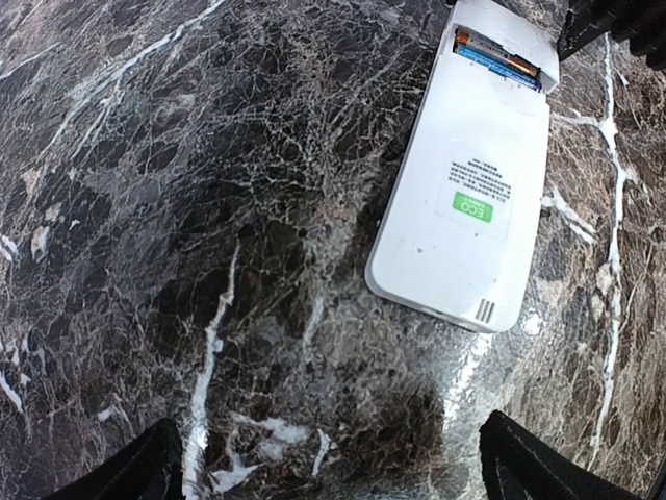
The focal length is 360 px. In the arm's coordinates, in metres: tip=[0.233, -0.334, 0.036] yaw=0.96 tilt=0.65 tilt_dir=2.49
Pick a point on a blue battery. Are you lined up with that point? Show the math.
Blue battery: at (472, 54)
Going straight down, the gripper lands at: (330, 421)
Gap right in the picture ~ 0.065 m
Gap up in the picture ~ 0.146 m
Picture right, in the arm's axes = (cos(yaw), sin(yaw)) = (cos(0.96), sin(0.96)) = (0.574, 0.819)
Picture up, in the arm's axes = (-sin(yaw), cos(yaw)) = (-0.819, 0.574)
Move = gap right * picture right + gap up * picture up = 0.065 * (0.574, 0.819) + 0.146 * (-0.819, 0.574) = (-0.082, 0.137) m
Goal = tip + move = (0.233, -0.334) + (-0.082, 0.137) = (0.151, -0.197) m
Length of the move = sqrt((-0.082)**2 + 0.137**2) = 0.160 m
Lined up (within 0.02 m)? 0.160 >= 0.02, so no
